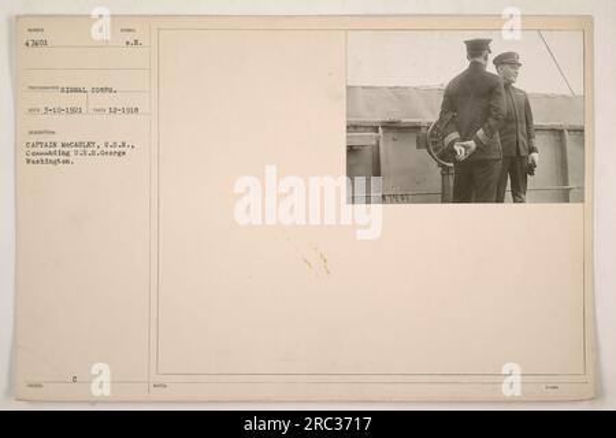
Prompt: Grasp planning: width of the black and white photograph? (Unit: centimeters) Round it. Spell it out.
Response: twelve centimetres

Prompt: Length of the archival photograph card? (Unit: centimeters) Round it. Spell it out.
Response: twenty-nine centimetres

